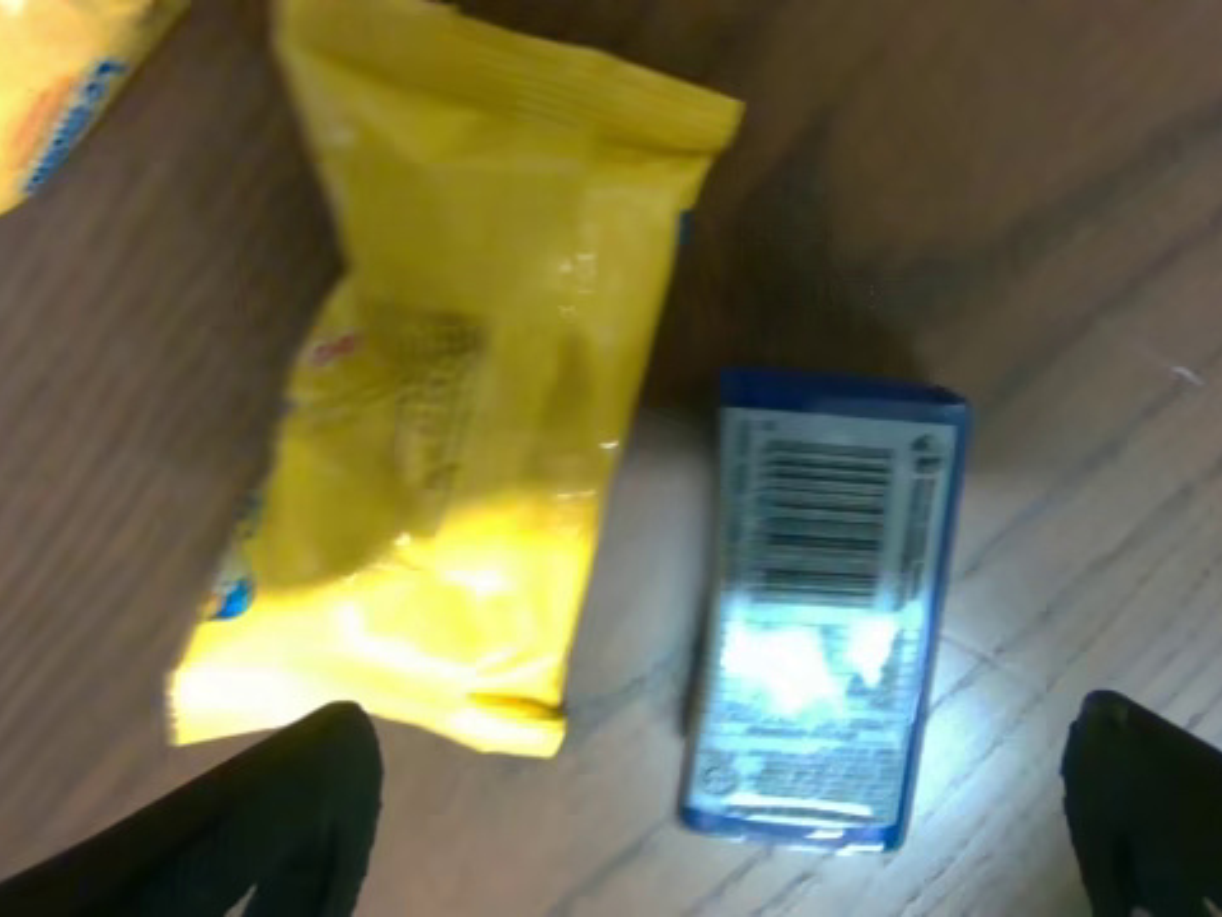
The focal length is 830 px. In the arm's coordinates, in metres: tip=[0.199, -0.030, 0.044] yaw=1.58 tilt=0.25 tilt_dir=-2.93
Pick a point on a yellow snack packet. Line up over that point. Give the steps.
Yellow snack packet: pixel (512, 154)
Spot straight below the gripper: (724, 640)
Error right in the image ≈ -0.032 m
Error up in the image ≈ 0.073 m
Image right, in the arm's axes = (cos(yaw), sin(yaw)) = (cos(1.58), sin(1.58)) = (-0.009, 1.000)
Image up, in the arm's axes = (-sin(yaw), cos(yaw)) = (-1.000, -0.009)
Move = error right × image right + error up × image up = -0.032 × (-0.009, 1.000) + 0.073 × (-1.000, -0.009) = (-0.073, -0.033) m
New position = tip + move = (0.199, -0.030) + (-0.073, -0.033) = (0.126, -0.063) m
Length of the move = √((-0.073)² + (-0.033)²) = 0.080 m
Lined up before the move (within 0.02 m)? 0.080 ≥ 0.02, so no
